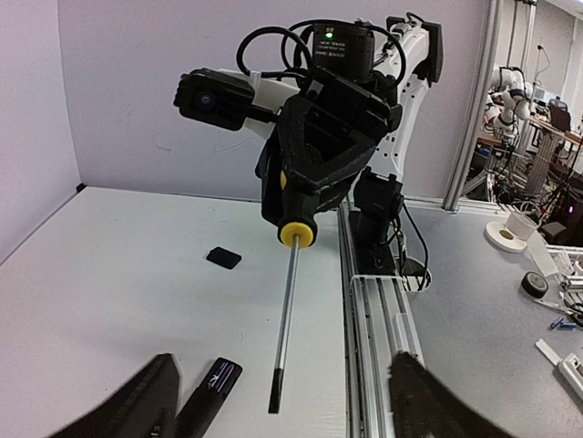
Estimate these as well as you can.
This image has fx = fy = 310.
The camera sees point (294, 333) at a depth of 43.2 centimeters.
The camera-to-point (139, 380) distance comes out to 7.3 centimeters.
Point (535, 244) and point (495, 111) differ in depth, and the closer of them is point (535, 244).
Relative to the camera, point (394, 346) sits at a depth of 40.0 centimeters.
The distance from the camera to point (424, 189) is 75.6 centimeters.
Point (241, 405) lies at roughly 32.9 centimeters from the camera.
